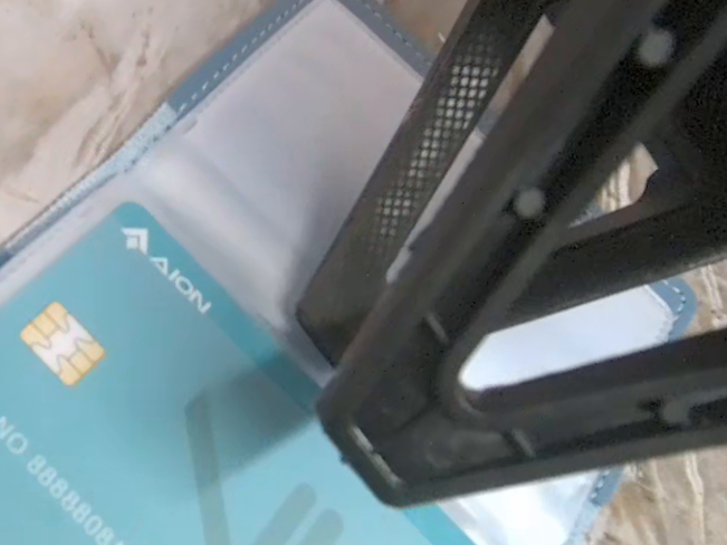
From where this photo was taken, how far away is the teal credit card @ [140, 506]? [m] 0.102 meters
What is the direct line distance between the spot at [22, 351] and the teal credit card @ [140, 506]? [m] 0.028 meters
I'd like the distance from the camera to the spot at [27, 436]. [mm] 98 millimeters
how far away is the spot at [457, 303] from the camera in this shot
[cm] 8.5 centimeters
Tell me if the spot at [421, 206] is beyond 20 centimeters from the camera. no
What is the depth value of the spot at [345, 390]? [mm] 87 millimeters
